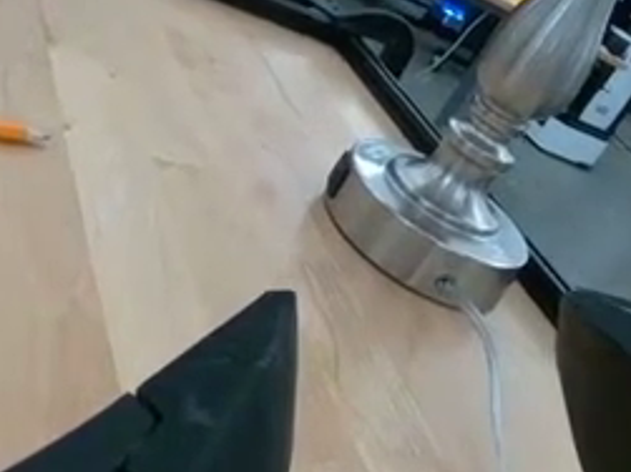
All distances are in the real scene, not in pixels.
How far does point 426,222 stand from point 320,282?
0.079 metres

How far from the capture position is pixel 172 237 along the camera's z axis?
14.73 inches

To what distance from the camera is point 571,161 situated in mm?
4271

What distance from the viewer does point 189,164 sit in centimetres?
44.1

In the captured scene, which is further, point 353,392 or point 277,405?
point 353,392

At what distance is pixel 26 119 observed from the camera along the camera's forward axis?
0.393 m

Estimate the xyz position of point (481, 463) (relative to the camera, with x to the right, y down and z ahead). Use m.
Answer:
(0.072, 0.098, 0.355)

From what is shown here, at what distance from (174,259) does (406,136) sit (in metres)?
0.343

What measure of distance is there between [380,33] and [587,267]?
256.6cm

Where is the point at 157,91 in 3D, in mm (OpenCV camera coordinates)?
(-96, -88, 493)

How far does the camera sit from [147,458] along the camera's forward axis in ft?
0.214

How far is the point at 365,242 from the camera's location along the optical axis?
1.490 feet

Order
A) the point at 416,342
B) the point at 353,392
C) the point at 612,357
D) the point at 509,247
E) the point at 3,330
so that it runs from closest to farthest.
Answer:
the point at 612,357
the point at 3,330
the point at 353,392
the point at 416,342
the point at 509,247

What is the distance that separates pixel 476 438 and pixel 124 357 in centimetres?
16.5

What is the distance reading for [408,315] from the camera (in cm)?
42.6

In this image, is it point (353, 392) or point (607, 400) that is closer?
point (607, 400)

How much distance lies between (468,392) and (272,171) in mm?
175

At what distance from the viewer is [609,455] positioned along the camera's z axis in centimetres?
8.8

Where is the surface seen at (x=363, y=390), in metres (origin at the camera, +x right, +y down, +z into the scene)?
(0.021, 0.066, 0.354)

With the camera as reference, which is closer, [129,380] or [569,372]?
[569,372]

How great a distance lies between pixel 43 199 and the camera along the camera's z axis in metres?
0.349

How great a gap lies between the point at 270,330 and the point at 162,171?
33.7 centimetres

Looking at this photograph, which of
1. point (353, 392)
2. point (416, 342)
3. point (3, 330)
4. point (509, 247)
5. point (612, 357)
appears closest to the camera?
point (612, 357)
